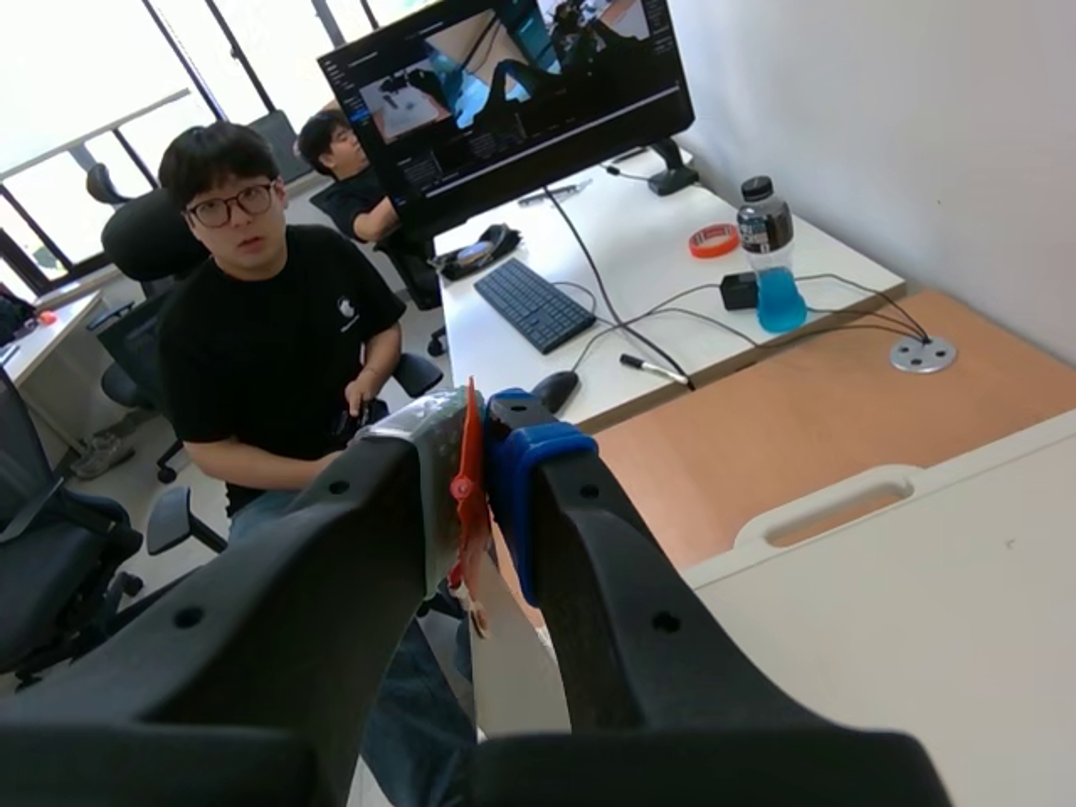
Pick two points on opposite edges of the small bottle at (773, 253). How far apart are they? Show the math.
Physical size ≈ 5.6 cm
Edge pixels: (749, 258), (790, 251)
Size in the image = √((790 - 749)² + (258 - 251)²) = 42 px
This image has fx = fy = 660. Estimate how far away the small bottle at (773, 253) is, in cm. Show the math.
Distance = focal length × physical size / size in the image = 660 × 5.6 / 42 = 88.0 cm
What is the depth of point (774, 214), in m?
0.85
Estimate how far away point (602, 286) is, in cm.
124.7
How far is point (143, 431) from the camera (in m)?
3.34
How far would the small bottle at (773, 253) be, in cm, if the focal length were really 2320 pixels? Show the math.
Distance = focal length × physical size / size in the image = 2320 × 5.6 / 42 = 309.3 cm
